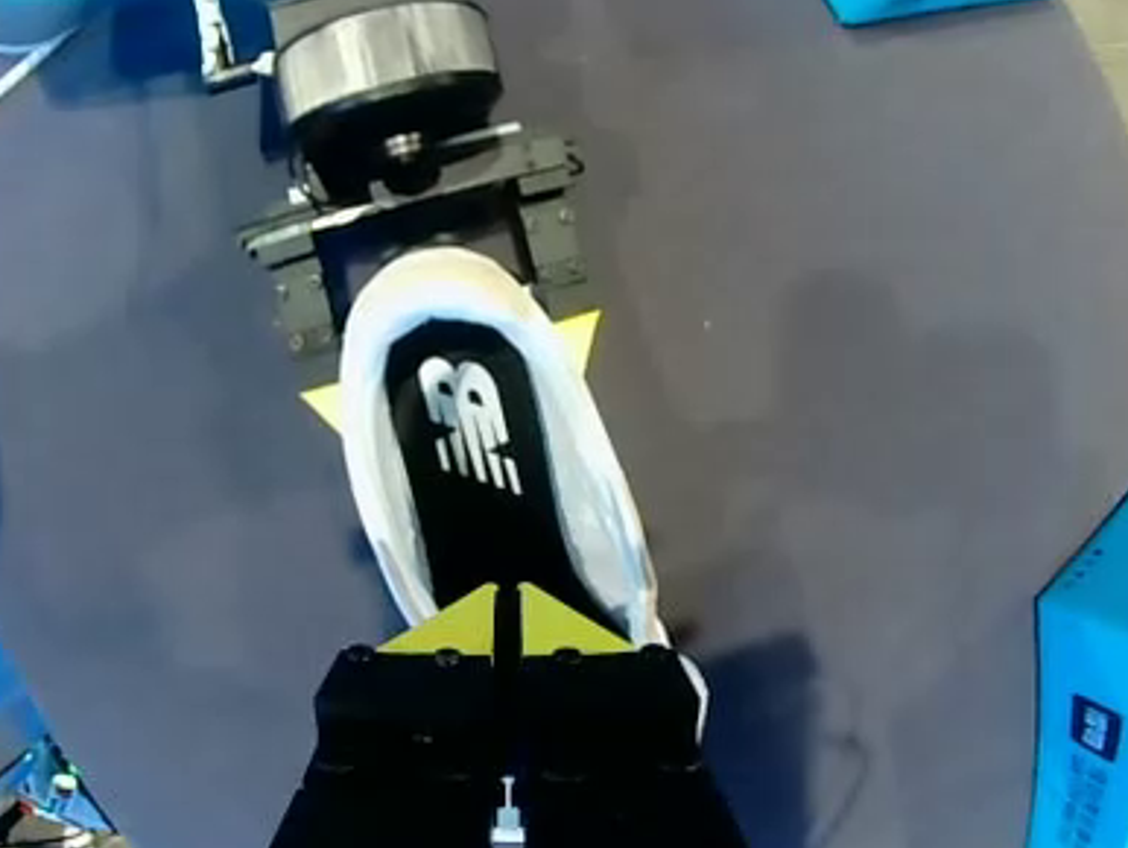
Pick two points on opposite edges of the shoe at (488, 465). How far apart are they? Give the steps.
Actual size ~ 8.4 cm
Endpoints: (359, 515), (599, 423)
Apparent size = sqrt((599 - 359)**2 + (515 - 423)**2) = 257 px
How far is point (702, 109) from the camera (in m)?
0.291
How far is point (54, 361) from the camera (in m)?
0.272
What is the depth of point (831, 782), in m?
0.282
